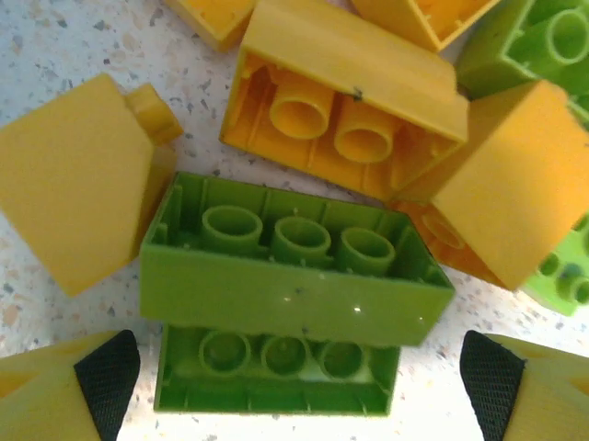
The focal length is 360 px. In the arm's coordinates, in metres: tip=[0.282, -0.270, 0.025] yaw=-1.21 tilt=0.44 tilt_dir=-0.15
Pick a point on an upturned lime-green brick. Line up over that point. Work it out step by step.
Upturned lime-green brick: pixel (295, 276)
Where the gripper would land: (299, 351)
Offset right in the image ~ -0.005 m
Offset up in the image ~ 0.026 m
Image right, in the arm's axes = (cos(yaw), sin(yaw)) = (cos(-1.21), sin(-1.21)) = (0.353, -0.936)
Image up, in the arm's axes = (-sin(yaw), cos(yaw)) = (0.936, 0.353)
Move = offset right * image right + offset up * image up = -0.005 * (0.353, -0.936) + 0.026 * (0.936, 0.353) = (0.023, 0.014) m
Target = tip + move = (0.282, -0.270) + (0.023, 0.014) = (0.305, -0.256) m
Length of the move = sqrt(0.023**2 + 0.014**2) = 0.027 m
Lined up before the move (within 0.02 m)? 0.027 >= 0.02, so no
